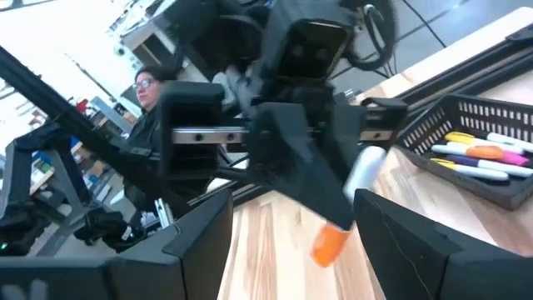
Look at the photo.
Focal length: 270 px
How far must I push the gripper forward so the fingertips line up with the orange cap @ column 331, row 237?
[A] 84mm
[B] 13mm
[C] 24mm
[D] 45mm
Answer:
C
How far is the orange cap @ column 331, row 237 laterally from where the fingertips are?
[A] 24mm to the left
[B] 24mm to the right
Answer:
B
